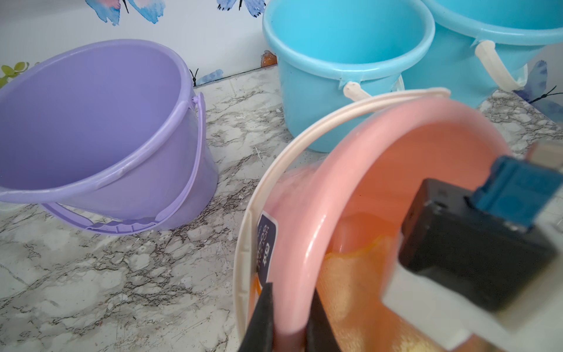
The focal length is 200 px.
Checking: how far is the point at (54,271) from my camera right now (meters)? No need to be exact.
0.29 m or so.
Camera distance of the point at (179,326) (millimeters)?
About 261 mm.
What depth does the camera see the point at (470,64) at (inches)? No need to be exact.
11 in.
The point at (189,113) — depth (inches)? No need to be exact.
Close to 8 in.
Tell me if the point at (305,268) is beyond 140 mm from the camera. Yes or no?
no
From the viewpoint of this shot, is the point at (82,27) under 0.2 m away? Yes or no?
no
